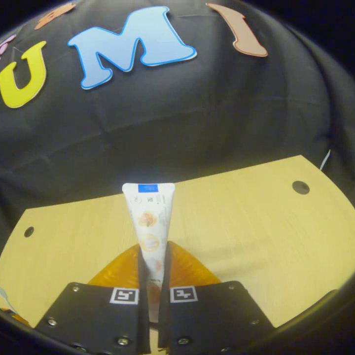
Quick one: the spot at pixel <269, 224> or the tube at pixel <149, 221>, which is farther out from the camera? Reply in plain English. Ranking the tube at pixel <149, 221> and the spot at pixel <269, 224> by depth, the farther comes out as the spot at pixel <269, 224>.
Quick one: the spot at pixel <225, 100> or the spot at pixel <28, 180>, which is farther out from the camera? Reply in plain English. Ranking the spot at pixel <28, 180> and the spot at pixel <225, 100> by depth, the farther comes out as the spot at pixel <28, 180>.
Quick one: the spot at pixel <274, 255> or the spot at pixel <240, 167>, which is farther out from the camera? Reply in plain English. Ranking the spot at pixel <240, 167> and the spot at pixel <274, 255> by depth, the farther comes out as the spot at pixel <240, 167>.
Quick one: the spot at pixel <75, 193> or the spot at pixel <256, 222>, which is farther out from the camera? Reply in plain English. Ranking the spot at pixel <256, 222> and the spot at pixel <75, 193> by depth, the farther comes out as the spot at pixel <75, 193>.
